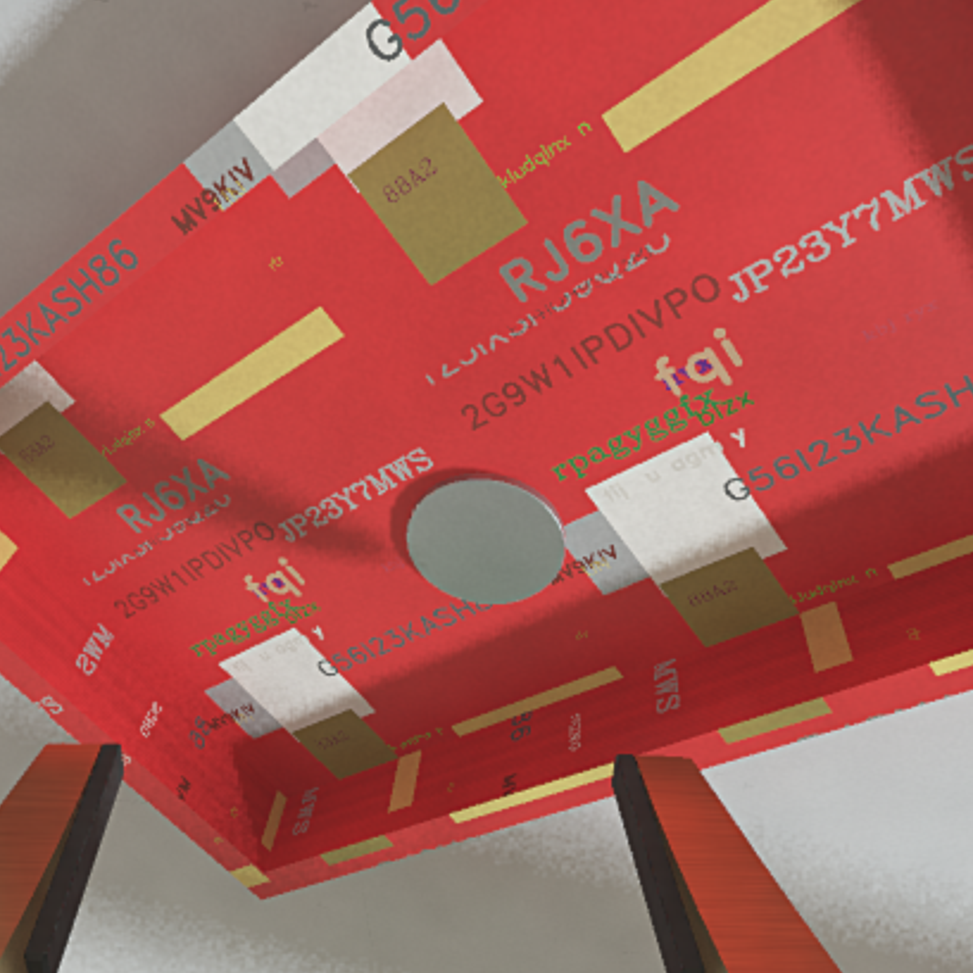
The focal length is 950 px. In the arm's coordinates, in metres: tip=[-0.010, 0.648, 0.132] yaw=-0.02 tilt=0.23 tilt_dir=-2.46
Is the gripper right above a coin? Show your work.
Coin: at (486, 538)
Going straight down, the gripper lands at: (410, 582)
Offset right in the image ≈ 0.011 m
Offset up in the image ≈ 0.012 m
Image right, in the arm's axes = (cos(yaw), sin(yaw)) = (cos(-0.02), sin(-0.02)) = (1.000, -0.020)
Image up, in the arm's axes = (-sin(yaw), cos(yaw)) = (0.020, 1.000)
Move = offset right × image right + offset up × image up = 0.011 × (1.000, -0.020) + 0.012 × (0.020, 1.000) = (0.011, 0.012) m
Target = tip + move = (-0.010, 0.648) + (0.011, 0.012) = (0.001, 0.660) m
Length of the move = √(0.011² + 0.012²) = 0.016 m
Lined up (within 0.02 m)? 0.016 < 0.02, so yes
